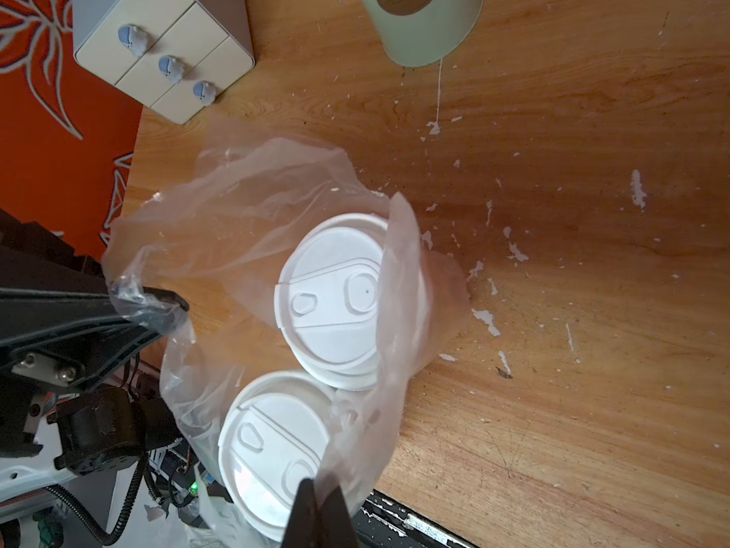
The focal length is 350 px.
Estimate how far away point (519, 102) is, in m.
0.317
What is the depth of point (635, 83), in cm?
27.5
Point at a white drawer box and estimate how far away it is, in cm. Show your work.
Location: (197, 30)
Edges: (76, 59), (254, 59)
Size in the image = 254 - 76 = 178 px
Real size ≈ 22.5 cm
Depth = focal length × real size / size in the image = 350 × 22.5 / 178 = 44.2 cm
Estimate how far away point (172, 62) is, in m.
0.459
